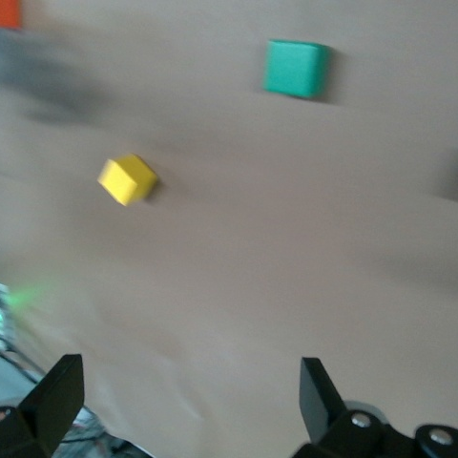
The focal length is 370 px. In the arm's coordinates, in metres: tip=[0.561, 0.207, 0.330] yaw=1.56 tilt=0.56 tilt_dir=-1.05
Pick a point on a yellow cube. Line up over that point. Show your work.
Yellow cube: at (129, 180)
Where the gripper would land: (342, 185)
Error right in the picture ≈ -0.283 m
Error up in the picture ≈ -0.015 m
Picture right, in the arm's axes = (cos(yaw), sin(yaw)) = (cos(1.56), sin(1.56)) = (0.011, 1.000)
Picture up, in the arm's axes = (-sin(yaw), cos(yaw)) = (-1.000, 0.011)
Move = error right × picture right + error up × picture up = -0.283 × (0.011, 1.000) + (-0.015) × (-1.000, 0.011) = (0.012, -0.283) m
Goal = tip + move = (0.561, 0.207) + (0.012, -0.283) = (0.573, -0.076) m
Distance to move = √(0.012² + (-0.283)²) = 0.283 m
Lined up already (within 0.02 m)? 0.283 ≥ 0.02, so no
